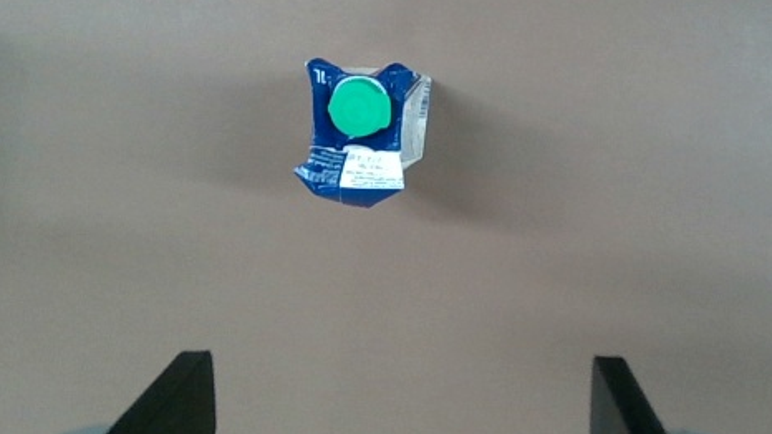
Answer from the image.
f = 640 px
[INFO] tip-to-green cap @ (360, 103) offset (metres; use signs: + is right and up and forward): -0.04, 0.06, 0.19
